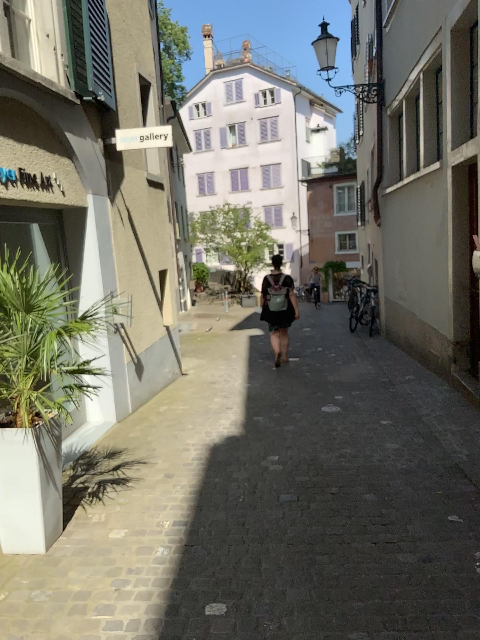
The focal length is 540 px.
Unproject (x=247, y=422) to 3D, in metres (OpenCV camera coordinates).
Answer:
(0.06, 0.97, 4.99)

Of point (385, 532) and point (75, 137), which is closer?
point (385, 532)

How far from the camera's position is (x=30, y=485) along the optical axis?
2799 mm

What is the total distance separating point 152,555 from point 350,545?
3.34 feet

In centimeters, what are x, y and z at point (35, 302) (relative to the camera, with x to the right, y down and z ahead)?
(-108, -8, 283)

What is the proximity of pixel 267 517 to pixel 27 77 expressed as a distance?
3.38 meters

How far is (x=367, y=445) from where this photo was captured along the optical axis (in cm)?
421

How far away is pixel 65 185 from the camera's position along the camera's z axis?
4426 mm

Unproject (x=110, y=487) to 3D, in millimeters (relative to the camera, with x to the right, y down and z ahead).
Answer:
(-891, 1152, 3650)

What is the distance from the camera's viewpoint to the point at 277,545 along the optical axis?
281 centimetres

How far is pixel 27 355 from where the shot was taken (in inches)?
119

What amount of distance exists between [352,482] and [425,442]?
952 millimetres

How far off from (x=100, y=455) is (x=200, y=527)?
155cm

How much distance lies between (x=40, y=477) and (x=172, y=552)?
79cm

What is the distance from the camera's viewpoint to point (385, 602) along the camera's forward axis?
2.30 m

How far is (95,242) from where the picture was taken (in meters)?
4.92

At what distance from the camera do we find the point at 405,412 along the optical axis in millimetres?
4941

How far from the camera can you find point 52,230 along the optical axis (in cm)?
478

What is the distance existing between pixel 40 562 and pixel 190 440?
1917mm
